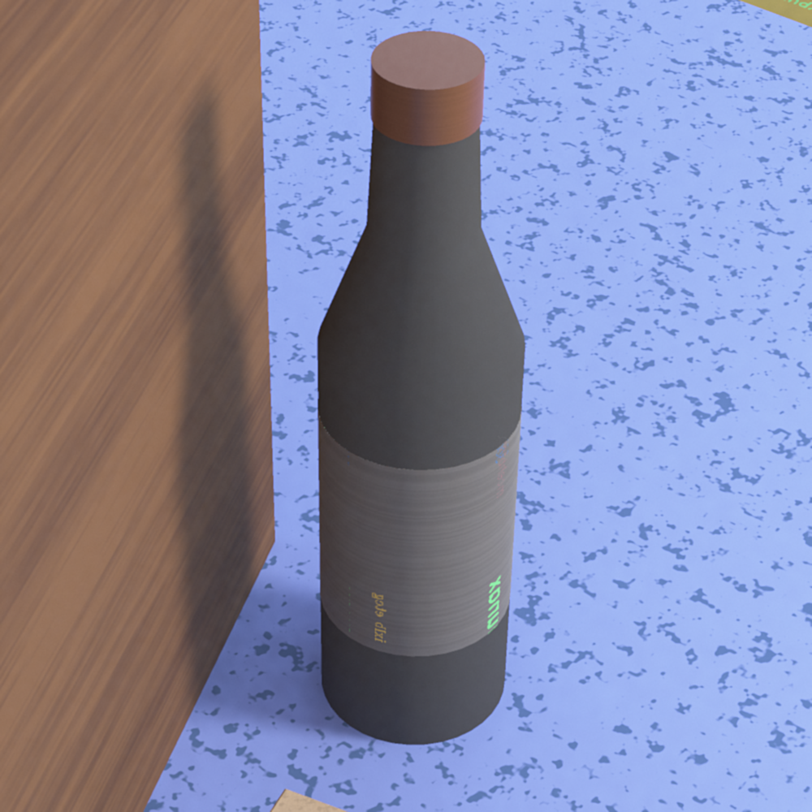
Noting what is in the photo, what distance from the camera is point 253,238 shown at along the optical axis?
689 millimetres

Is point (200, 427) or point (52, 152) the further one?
point (200, 427)

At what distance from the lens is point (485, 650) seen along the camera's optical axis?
69.8cm

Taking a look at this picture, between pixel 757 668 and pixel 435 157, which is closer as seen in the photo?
pixel 435 157

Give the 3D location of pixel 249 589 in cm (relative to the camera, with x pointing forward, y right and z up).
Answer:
(76.2, -5.3, -6.2)

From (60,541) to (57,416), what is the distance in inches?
1.45

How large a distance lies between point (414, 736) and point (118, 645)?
0.118 m

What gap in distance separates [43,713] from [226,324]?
0.478 feet

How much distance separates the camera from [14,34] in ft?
1.590

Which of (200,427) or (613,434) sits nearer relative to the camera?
(200,427)

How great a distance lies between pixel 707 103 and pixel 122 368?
1.590 ft

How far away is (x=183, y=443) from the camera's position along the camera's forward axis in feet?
2.161

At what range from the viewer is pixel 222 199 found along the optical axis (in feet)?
2.137

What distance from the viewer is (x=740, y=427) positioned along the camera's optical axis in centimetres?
83.6

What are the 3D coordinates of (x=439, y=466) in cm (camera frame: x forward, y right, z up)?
(63.8, 1.0, -1.7)

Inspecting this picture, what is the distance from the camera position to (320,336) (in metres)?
0.644

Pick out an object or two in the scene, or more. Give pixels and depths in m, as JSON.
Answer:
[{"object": "bottle", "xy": [419, 418], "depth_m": 0.627}]

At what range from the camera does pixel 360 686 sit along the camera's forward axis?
2.303 ft
